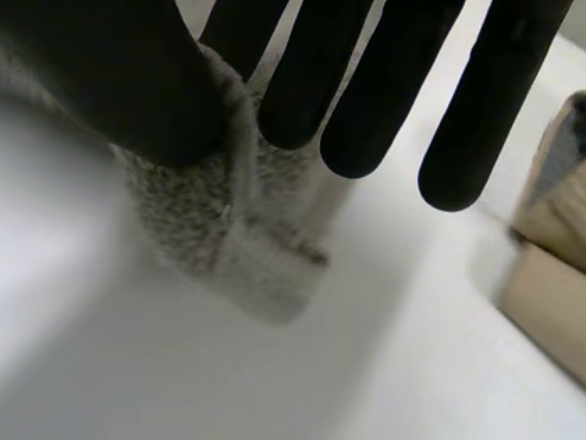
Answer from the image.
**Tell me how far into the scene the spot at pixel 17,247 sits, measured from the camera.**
18.0 cm

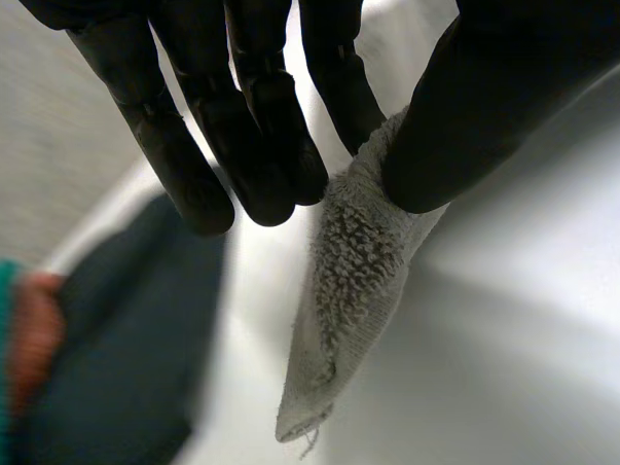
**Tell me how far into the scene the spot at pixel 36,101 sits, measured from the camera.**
49.4 cm

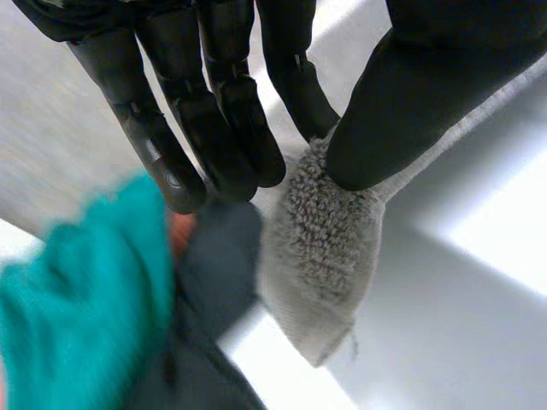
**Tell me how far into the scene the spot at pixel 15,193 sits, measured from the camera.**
55.2 cm

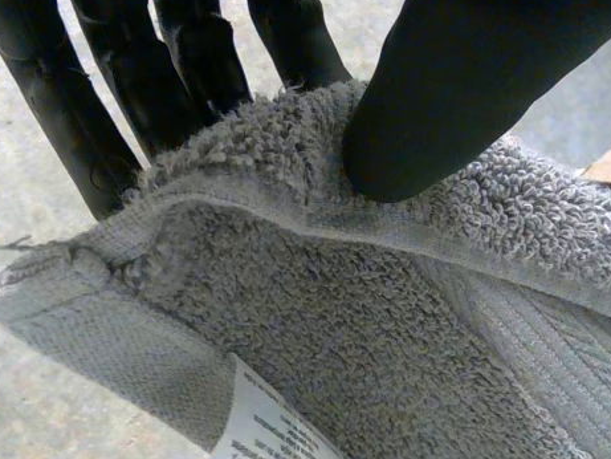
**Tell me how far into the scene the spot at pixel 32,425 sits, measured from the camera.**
60.3 cm

